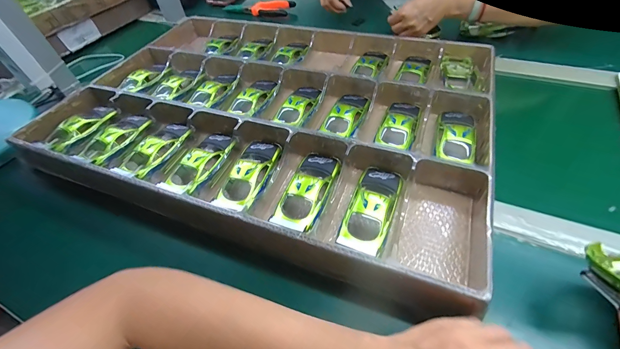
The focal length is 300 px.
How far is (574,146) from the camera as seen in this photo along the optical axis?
47.2cm

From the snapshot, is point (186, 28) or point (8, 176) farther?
point (186, 28)

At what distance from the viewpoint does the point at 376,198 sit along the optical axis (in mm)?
328

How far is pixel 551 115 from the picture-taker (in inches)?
21.85

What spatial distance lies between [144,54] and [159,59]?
35 mm

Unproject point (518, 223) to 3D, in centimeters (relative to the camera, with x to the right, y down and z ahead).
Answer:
(24.4, 5.7, 34.8)

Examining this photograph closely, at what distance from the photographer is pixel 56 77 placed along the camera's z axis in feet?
1.858

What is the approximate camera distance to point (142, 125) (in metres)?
0.464

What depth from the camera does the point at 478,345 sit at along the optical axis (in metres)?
0.217

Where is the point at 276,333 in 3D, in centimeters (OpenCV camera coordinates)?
(-2.7, 12.8, 23.7)

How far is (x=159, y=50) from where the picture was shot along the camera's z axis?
0.636 metres

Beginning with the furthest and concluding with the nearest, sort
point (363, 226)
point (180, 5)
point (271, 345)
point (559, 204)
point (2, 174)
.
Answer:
1. point (180, 5)
2. point (2, 174)
3. point (559, 204)
4. point (363, 226)
5. point (271, 345)

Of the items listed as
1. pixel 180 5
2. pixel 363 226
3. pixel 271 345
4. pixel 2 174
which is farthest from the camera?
pixel 180 5

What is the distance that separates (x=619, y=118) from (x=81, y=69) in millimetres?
1026

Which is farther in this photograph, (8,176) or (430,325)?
(8,176)

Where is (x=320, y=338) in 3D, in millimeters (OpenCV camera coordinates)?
(9, 133, 239)

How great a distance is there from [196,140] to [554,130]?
1.988ft

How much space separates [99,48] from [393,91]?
0.784m

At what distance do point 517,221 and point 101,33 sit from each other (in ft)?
3.267

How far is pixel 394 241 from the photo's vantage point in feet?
1.104

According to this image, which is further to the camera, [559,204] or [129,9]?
[129,9]

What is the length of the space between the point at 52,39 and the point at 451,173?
0.876 meters

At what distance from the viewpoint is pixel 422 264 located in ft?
1.021
